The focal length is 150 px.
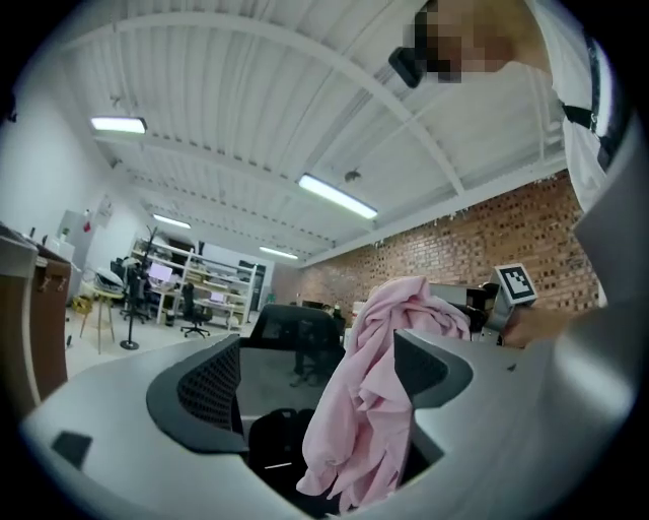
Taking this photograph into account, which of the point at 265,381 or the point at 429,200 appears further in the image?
the point at 429,200

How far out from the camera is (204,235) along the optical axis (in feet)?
13.00

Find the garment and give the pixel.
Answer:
(380, 396)

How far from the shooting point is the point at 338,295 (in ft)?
11.28

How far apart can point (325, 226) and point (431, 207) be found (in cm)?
226.6

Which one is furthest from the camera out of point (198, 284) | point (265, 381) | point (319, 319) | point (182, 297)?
point (198, 284)

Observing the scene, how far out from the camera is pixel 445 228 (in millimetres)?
1723

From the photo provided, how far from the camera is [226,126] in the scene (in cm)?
134.8

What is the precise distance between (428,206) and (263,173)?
2.57 metres

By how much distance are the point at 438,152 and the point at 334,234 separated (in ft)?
9.40

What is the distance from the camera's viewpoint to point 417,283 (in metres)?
0.17

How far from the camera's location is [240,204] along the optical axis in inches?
120.02

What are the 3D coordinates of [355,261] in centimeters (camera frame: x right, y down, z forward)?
(70.8, 11.1, 326.4)

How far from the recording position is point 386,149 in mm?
1491

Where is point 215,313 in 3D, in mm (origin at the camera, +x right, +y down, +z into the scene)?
(-3190, 1697, 3851)

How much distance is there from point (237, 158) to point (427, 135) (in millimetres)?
2441

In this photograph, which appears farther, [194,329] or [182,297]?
[182,297]

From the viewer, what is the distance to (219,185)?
2.45m
